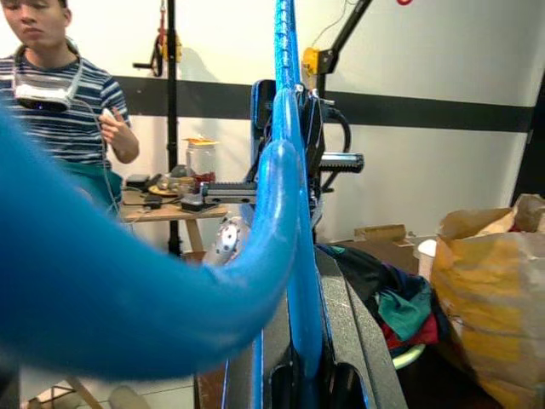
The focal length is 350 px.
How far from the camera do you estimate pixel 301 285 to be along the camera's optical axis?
0.067 m

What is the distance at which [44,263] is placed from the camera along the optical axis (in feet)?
0.178

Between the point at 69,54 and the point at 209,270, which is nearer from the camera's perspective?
the point at 209,270

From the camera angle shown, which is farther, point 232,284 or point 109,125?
point 109,125

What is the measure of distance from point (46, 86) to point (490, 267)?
1.356 m

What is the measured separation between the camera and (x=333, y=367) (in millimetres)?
63

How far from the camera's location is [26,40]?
1.081 meters

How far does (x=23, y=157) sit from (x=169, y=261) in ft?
0.099

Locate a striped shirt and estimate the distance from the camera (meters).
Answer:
(77,102), 1.183 meters

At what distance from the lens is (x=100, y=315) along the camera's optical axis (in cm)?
5.6

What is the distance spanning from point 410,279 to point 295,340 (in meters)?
0.559

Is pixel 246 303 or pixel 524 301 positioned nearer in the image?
pixel 246 303

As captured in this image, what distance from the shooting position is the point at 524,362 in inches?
17.52

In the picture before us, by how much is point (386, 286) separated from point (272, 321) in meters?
0.527

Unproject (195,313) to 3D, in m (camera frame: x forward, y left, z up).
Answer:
(0.060, 0.013, -0.020)

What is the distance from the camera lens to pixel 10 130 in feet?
0.208

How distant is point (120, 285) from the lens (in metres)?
0.057

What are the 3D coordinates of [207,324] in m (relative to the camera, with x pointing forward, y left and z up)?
(0.060, 0.011, -0.022)
